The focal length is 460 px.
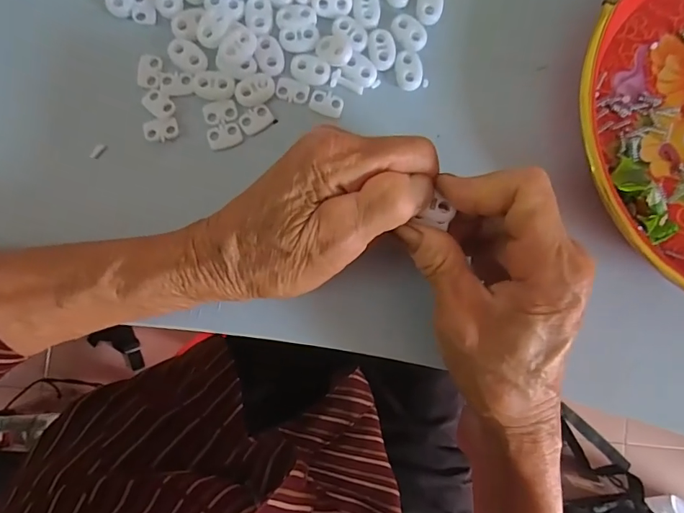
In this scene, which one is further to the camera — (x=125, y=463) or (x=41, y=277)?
(x=125, y=463)

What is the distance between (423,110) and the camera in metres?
0.264

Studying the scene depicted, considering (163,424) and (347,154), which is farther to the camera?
(163,424)

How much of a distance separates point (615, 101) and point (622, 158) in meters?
0.033

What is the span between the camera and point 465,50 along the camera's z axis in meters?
0.267

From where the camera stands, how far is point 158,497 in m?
0.276

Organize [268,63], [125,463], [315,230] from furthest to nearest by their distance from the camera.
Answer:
[125,463], [268,63], [315,230]

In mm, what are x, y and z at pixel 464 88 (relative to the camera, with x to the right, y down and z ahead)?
(70, -96, 265)

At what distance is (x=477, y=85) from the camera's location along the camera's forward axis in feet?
0.869

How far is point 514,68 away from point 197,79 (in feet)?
0.587

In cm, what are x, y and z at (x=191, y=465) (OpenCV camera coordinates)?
(-10.7, 14.8, 32.2)

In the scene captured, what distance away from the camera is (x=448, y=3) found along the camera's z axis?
0.267 metres

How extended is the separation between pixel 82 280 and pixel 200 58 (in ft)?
0.441

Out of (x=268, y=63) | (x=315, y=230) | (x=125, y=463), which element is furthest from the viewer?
(x=125, y=463)

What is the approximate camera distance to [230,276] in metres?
0.201

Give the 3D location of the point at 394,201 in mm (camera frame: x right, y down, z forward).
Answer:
(21, -22, 185)

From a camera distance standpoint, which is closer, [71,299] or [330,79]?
[71,299]

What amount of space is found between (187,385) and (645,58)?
0.394 metres

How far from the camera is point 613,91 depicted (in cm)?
26.1

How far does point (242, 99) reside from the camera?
0.258 meters

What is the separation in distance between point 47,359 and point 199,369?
27.79 inches

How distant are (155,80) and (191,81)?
1.9 centimetres

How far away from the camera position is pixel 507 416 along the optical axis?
20.0 centimetres
